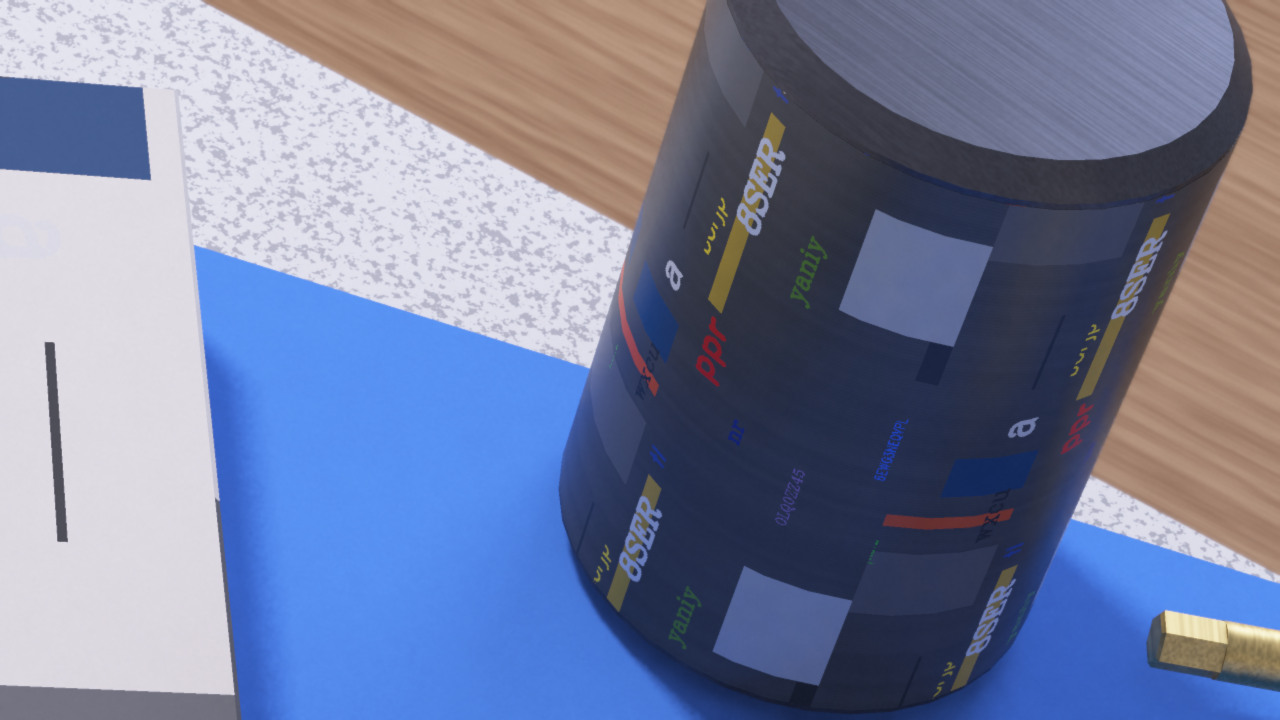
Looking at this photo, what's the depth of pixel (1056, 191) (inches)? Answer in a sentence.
From the viewpoint of this photo, pixel (1056, 191) is 21.6 inches away.
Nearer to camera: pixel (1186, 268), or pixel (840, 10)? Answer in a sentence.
Of pixel (840, 10) and pixel (1186, 268), the one nearer the lens is pixel (840, 10).
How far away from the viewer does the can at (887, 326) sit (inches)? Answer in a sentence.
Looking through the camera, the can at (887, 326) is about 22.2 inches away.
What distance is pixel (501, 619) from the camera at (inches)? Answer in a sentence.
The scene depth at pixel (501, 619) is 24.4 inches.
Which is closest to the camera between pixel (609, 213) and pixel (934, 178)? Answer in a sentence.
In this photo, of pixel (609, 213) and pixel (934, 178), the one closer to the camera is pixel (934, 178).
